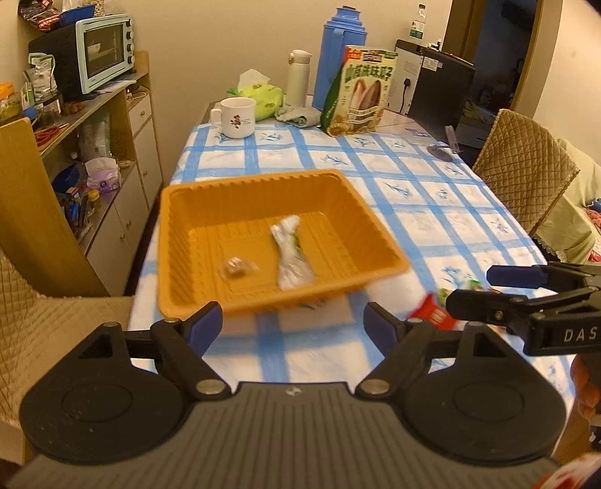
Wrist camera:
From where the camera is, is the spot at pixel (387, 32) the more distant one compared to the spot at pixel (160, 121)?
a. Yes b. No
b
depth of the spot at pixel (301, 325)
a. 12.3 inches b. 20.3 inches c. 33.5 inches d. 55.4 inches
a
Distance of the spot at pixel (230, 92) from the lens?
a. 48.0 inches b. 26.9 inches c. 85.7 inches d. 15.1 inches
b
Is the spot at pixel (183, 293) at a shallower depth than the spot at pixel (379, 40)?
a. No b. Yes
b
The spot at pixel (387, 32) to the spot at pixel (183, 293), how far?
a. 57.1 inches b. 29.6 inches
a
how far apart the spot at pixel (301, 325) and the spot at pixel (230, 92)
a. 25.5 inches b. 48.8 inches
a
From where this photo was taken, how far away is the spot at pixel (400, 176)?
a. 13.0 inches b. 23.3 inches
b
